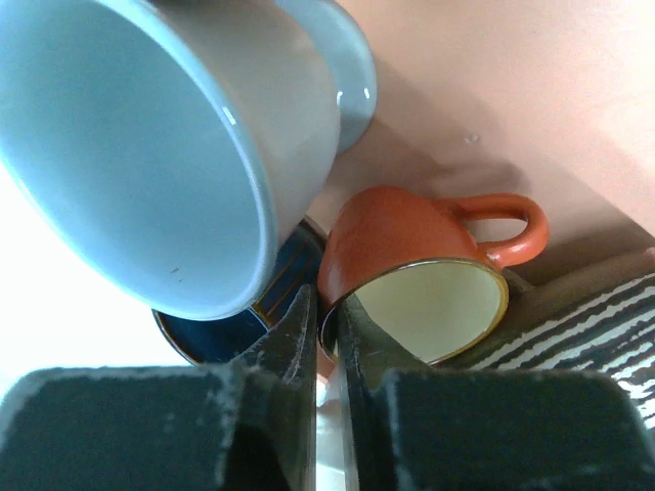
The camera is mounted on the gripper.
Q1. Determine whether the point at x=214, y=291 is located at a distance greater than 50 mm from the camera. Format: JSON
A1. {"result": true}

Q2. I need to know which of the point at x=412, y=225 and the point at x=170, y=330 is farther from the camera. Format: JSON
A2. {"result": "point at x=170, y=330"}

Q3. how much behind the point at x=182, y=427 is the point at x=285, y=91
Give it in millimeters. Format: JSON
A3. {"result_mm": 59}

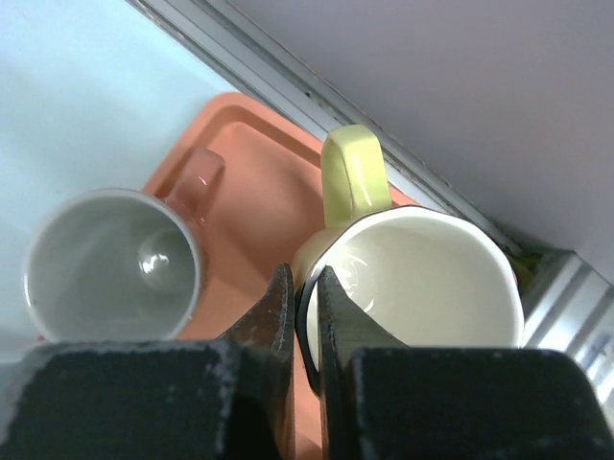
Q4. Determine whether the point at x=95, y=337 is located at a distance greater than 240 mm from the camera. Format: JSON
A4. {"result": false}

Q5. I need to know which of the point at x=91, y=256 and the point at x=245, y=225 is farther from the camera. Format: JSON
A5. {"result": "point at x=245, y=225"}

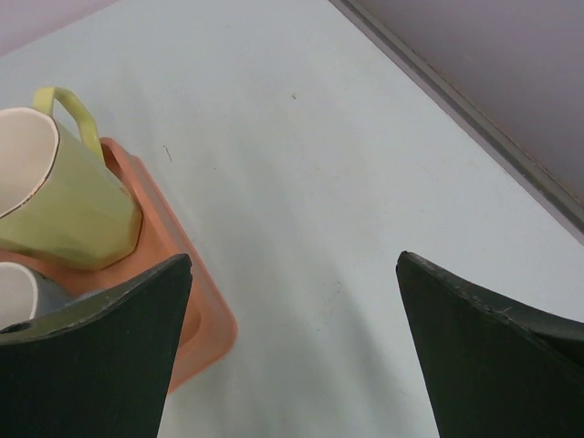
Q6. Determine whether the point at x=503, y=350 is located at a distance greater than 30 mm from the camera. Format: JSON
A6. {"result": true}

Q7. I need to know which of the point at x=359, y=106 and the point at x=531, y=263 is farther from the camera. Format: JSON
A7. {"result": "point at x=359, y=106"}

